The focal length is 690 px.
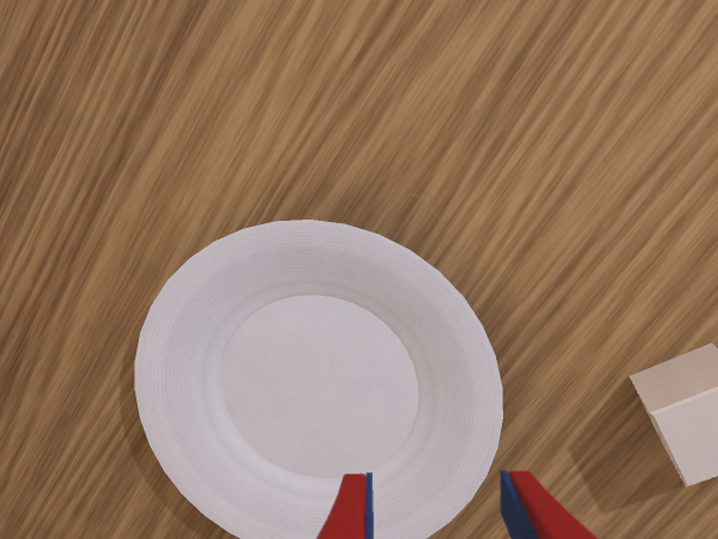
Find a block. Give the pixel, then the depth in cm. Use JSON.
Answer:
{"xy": [704, 414], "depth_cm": 22.5}

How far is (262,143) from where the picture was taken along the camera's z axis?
0.828 ft

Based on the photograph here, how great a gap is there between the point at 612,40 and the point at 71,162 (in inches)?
7.84

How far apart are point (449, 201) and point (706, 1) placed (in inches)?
4.01

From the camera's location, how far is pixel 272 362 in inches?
10.69

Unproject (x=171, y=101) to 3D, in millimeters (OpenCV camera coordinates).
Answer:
(-68, -61, 253)

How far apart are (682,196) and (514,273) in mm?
62

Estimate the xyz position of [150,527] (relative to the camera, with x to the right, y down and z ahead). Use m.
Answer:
(-0.093, 0.115, 0.307)

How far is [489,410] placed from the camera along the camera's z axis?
9.94 inches

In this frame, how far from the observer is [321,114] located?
0.247 m

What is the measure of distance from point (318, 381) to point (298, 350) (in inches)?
0.58

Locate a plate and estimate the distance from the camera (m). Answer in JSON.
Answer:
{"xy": [317, 385], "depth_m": 0.272}

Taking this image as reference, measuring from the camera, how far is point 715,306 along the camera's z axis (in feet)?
0.806

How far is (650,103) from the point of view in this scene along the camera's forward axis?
230 millimetres

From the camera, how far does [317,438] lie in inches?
10.95

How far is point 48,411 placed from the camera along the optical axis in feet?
0.977
